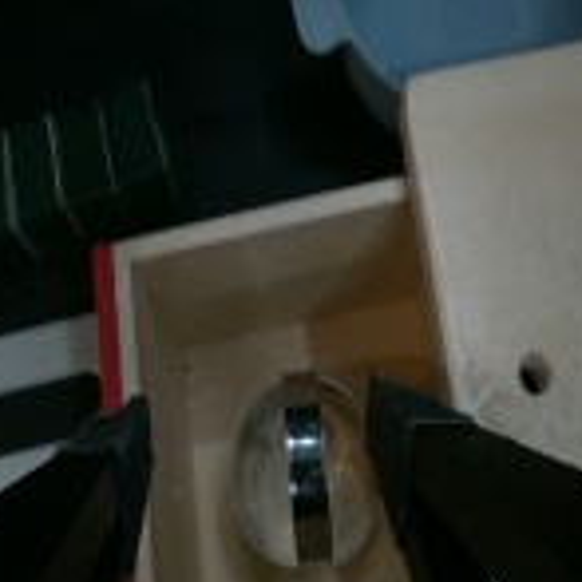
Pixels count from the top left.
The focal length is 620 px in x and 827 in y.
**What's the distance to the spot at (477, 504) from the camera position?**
Approx. 9.7 centimetres.

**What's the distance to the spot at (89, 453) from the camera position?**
Approx. 10.6 centimetres.

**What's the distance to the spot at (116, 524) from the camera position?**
Approx. 11.4 centimetres.

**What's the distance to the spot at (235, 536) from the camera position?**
Approx. 28.2 centimetres.

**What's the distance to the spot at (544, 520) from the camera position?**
Approx. 8.7 centimetres.

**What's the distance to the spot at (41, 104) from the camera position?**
Approx. 36.0 centimetres.

